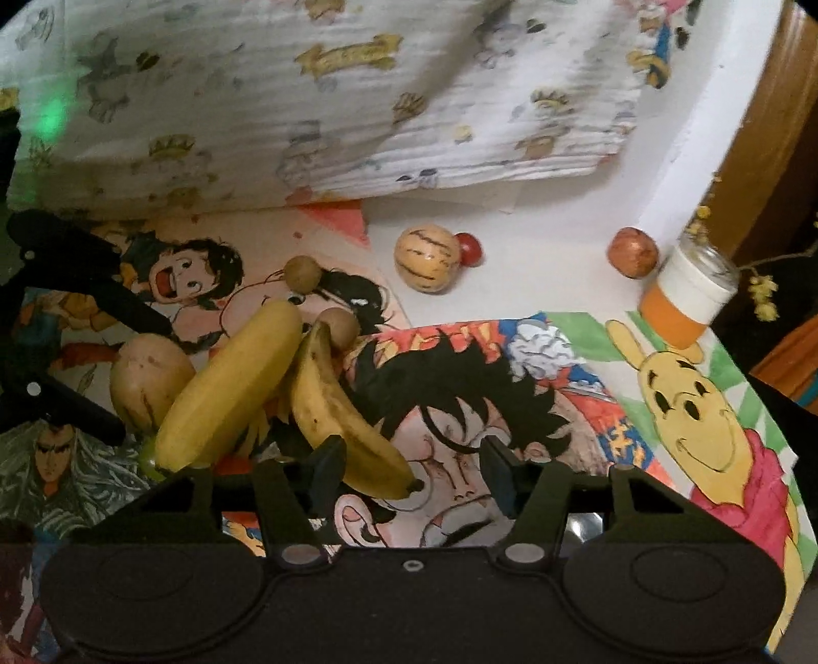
**Put a dot at the midpoint of the small round brown fruit at (335, 327) and the reddish round fruit at (633, 253): is the reddish round fruit at (633, 253) to the dot's left or right?**
right

**Is it wrong to say that the pale striped melon sits left of the reddish round fruit at (633, 253) from the camera's point of view?**
no

**If a second camera were placed far out along the first camera's view direction, facing back at it, which object would it see as closer, the small round brown fruit at (335, 327) or the reddish round fruit at (633, 253)?**
the reddish round fruit

**After trading the spots of the small red fruit at (471, 249) and the small round brown fruit at (335, 327), which way would the small red fruit at (471, 249) have moved in the picture, right or left?**
left

